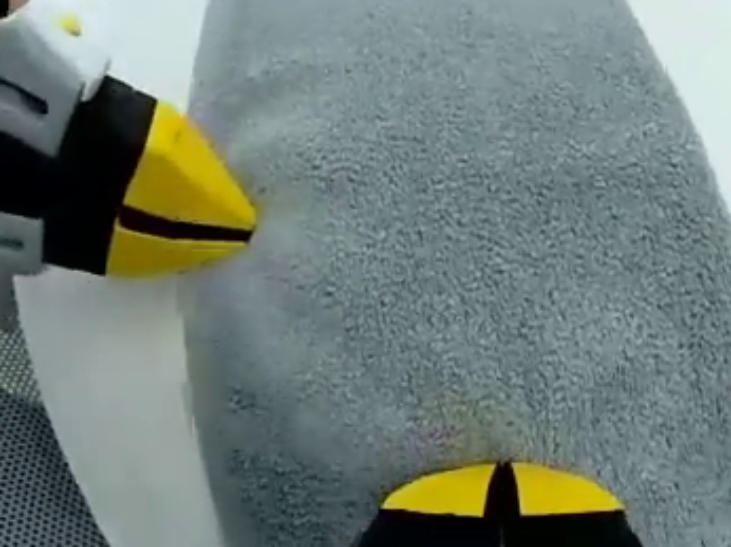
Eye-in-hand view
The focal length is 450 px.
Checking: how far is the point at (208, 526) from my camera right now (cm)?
12.9
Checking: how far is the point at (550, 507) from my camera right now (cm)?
7.7
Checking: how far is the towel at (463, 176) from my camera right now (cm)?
13.8
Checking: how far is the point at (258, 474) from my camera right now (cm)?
12.6
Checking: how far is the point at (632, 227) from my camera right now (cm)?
12.2
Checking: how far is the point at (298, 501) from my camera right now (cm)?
12.1
